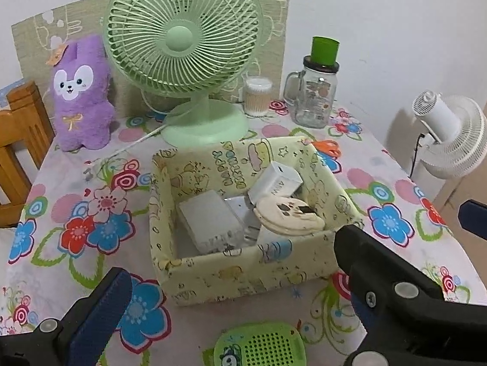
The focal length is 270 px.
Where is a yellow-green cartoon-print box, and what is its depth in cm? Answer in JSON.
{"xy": [227, 167], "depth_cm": 32.9}
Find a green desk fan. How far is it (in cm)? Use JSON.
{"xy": [184, 19], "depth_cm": 26.1}
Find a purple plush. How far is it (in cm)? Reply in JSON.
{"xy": [84, 113], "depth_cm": 40.9}
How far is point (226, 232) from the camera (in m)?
0.283
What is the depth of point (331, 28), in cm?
51.0
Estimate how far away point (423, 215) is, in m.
0.368
